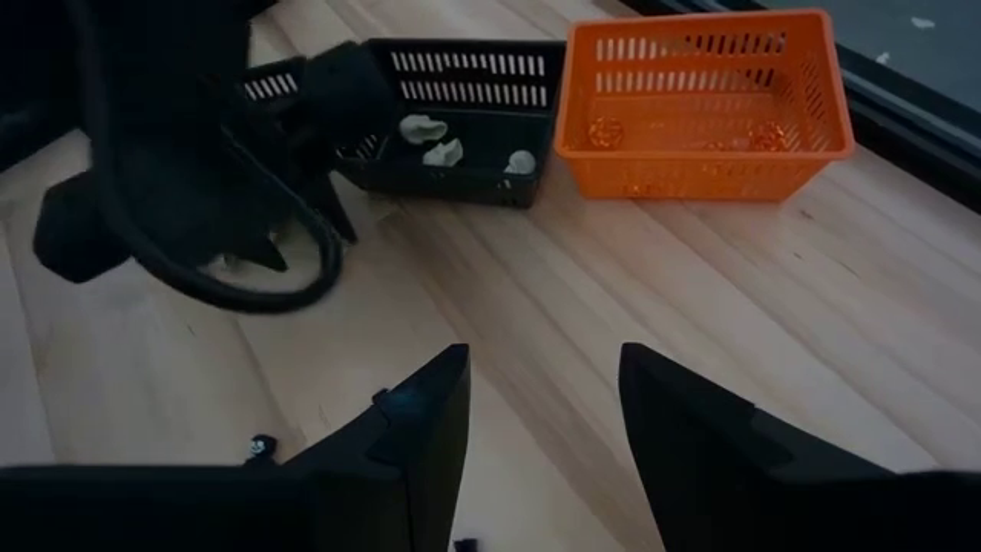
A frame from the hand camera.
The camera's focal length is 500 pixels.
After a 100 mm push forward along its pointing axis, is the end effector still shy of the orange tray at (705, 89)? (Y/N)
Y
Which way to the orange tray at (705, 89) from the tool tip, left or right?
Right, as far as I can tell.
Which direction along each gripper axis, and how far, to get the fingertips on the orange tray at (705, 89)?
It's 136 mm right, 59 mm up and 277 mm forward in the gripper's frame.
